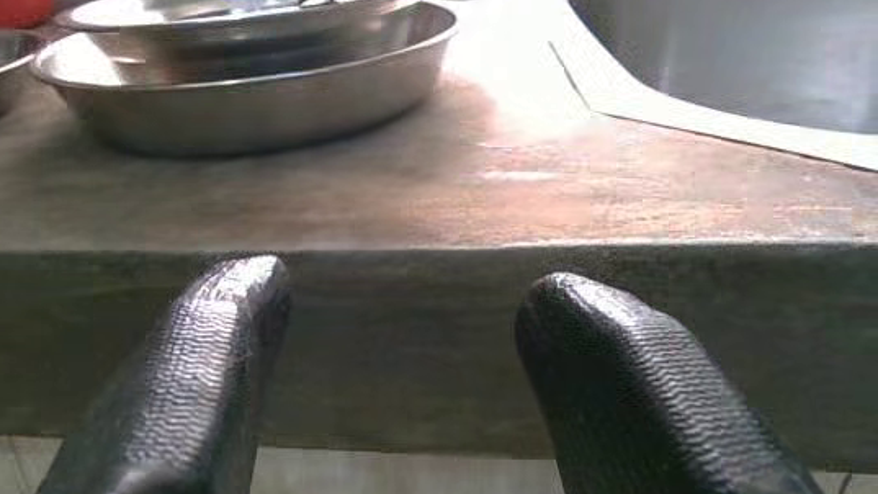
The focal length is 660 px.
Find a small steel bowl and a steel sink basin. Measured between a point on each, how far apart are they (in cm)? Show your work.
Small steel bowl: at (161, 102), depth ≈ 23.0 cm
Steel sink basin: at (756, 53), depth ≈ 61.5 cm
Gap across the image ≈ 45.1 cm
Depth gap = 61.5 − 23.0 = 38.5 cm
Straight-line distance = √(gap across the image² + depth gap²) = √(45.1² + 38.5²) = 59.3 cm
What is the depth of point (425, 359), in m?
0.194
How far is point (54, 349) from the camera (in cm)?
21.3
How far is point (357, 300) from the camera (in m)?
0.187
